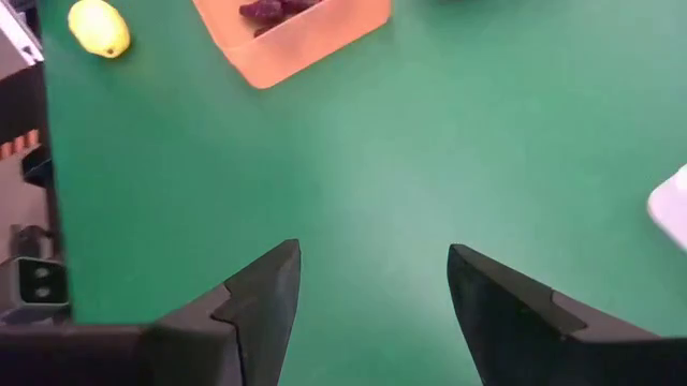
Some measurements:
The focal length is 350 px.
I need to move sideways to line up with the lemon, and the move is 0.280 m left.
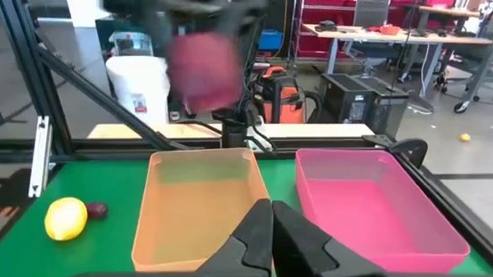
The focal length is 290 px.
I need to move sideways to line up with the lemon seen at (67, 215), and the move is 0.269 m left.
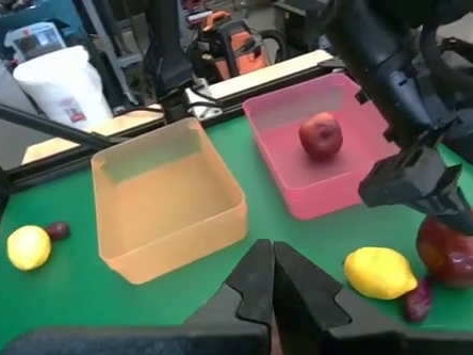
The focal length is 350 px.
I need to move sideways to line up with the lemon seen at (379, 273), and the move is 0.125 m right.
